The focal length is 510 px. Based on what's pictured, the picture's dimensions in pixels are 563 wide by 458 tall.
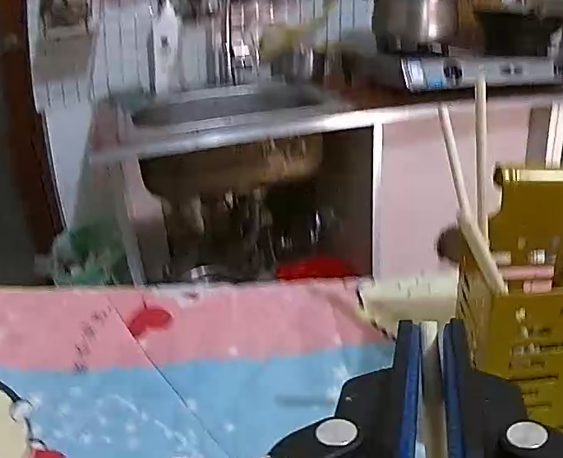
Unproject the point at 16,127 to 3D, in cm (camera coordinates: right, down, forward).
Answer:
(-81.6, -28.2, 135.7)

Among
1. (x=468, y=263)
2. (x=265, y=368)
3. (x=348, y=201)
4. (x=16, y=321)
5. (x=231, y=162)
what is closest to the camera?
(x=468, y=263)

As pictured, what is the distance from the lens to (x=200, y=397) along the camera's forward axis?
1.105ft

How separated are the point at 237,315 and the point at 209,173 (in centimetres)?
70.9

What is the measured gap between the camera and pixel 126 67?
1398 millimetres

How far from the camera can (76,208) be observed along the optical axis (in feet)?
4.965

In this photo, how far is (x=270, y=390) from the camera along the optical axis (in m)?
0.338

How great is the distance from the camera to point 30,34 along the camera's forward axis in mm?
1263

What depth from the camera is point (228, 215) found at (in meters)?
1.495

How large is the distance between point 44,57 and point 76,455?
1.315 m

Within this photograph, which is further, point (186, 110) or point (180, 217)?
point (180, 217)

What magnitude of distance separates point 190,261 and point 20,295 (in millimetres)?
1041

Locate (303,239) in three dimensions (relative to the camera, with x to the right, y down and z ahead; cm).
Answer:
(6.6, 3.1, 151.8)

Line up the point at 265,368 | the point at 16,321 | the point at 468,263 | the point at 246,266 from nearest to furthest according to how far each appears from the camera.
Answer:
the point at 468,263, the point at 265,368, the point at 16,321, the point at 246,266

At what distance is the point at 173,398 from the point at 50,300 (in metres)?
0.193

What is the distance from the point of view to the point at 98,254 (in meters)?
1.361

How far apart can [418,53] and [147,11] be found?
2.578ft

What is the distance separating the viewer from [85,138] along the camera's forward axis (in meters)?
1.442

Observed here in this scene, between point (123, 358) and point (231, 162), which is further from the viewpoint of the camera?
point (231, 162)

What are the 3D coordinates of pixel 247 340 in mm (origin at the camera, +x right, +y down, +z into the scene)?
(-28, 84, 387)

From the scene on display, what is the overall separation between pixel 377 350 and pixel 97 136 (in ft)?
2.751

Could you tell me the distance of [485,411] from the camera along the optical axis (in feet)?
0.259

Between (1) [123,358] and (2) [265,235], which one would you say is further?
(2) [265,235]
